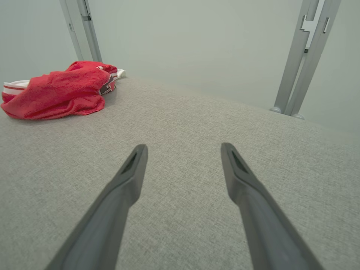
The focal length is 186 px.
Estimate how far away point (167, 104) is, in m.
0.35
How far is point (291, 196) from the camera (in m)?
0.18
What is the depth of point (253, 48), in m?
0.57
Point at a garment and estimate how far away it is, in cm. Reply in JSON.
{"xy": [57, 90], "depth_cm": 30.5}
